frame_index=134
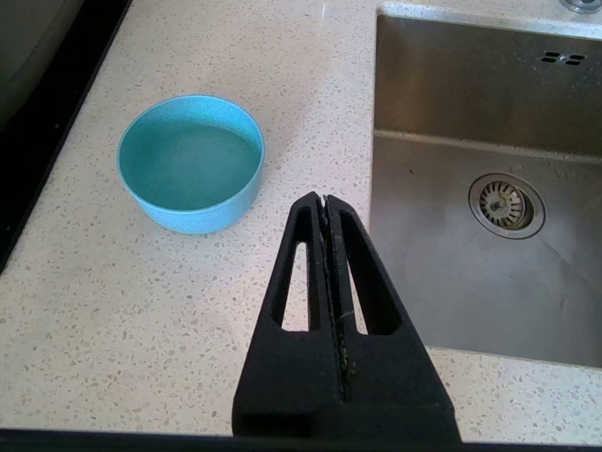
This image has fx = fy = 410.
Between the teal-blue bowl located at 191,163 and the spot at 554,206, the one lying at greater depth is the spot at 554,206.
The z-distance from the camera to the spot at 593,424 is 0.312 metres.
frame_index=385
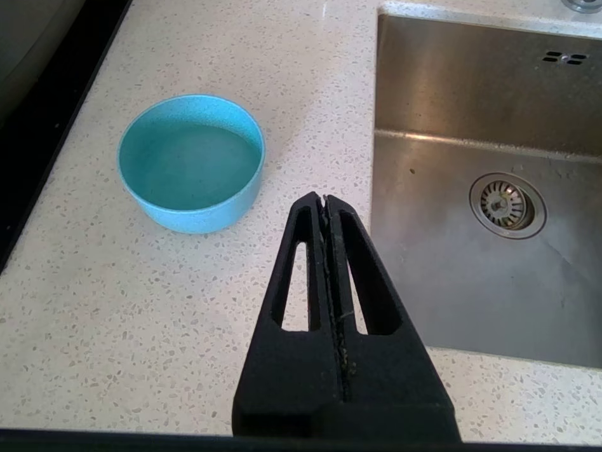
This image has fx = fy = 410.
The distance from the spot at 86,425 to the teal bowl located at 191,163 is 0.225 metres.
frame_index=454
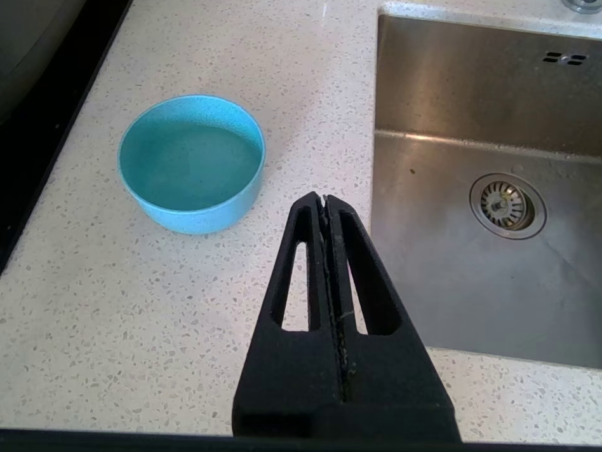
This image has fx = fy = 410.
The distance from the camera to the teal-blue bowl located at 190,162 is 0.375 metres.
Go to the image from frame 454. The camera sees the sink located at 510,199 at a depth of 0.519 metres.
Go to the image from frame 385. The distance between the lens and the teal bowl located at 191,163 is 0.373 metres.
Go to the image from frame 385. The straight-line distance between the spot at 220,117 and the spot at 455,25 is 0.261 metres.
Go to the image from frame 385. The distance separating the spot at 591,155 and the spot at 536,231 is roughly 0.154 metres.
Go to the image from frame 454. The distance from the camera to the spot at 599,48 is 0.435 metres.
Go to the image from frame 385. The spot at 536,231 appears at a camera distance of 0.479 metres.
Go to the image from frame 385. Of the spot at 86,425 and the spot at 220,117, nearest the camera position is the spot at 86,425.
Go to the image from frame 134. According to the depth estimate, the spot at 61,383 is 0.298 metres from the camera.
